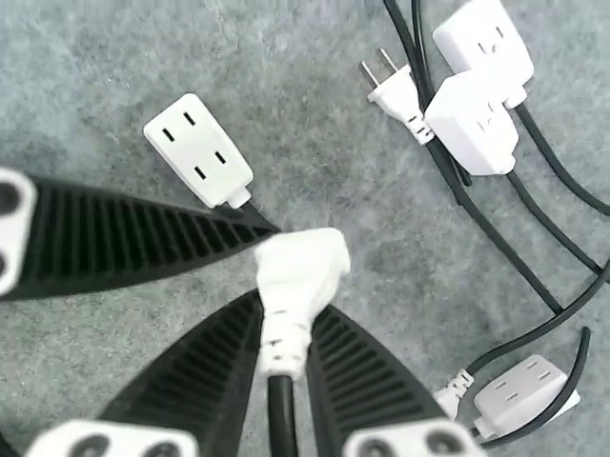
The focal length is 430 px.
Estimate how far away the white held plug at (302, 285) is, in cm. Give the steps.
True span ~ 3.4 cm
Endpoints: (301, 231), (305, 364)
Apparent span = sqrt((305 - 301)**2 + (364 - 231)**2) = 133 px
Depth = focal length * true span / apparent span = 430 * 3.4 / 133 = 11.0 cm
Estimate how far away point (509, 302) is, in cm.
24.9
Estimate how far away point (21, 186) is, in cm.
6.3
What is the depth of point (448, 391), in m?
0.246
